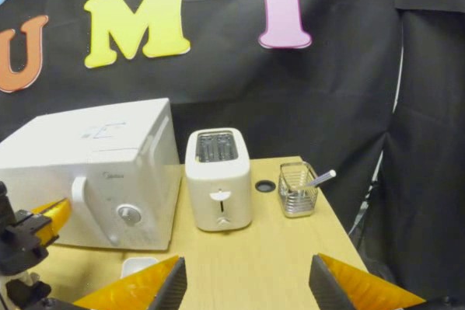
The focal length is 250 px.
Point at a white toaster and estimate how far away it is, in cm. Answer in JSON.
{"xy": [218, 178], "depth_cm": 44.0}
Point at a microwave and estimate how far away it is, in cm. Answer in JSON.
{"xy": [96, 174], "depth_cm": 32.9}
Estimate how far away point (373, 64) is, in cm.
74.4
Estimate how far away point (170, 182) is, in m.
0.541
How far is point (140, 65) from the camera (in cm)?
70.5
